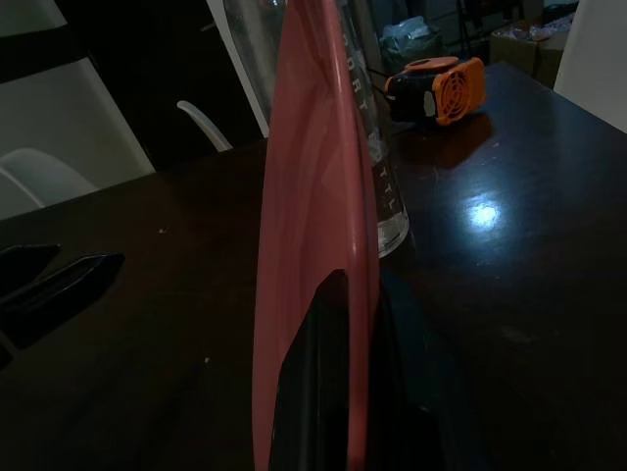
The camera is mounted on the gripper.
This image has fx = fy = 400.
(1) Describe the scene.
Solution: A black gripper holds a thin pink object, seen edge-on, over a dark, shiny table. Behind it stand a clear container with white markings and an orange and black device. White chairs and some boxed or bagged items are in the dim background.
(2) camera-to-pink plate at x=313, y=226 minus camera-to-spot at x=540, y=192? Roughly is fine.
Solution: -0.11 m.
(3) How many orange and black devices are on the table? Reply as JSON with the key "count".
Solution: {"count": 1}
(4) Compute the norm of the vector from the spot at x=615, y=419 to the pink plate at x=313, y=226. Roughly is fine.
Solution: 0.14 m.
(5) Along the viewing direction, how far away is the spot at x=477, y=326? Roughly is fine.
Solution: 0.20 m.
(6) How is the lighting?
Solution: It's dim, with a bright bluish-white reflection on the tabletop.
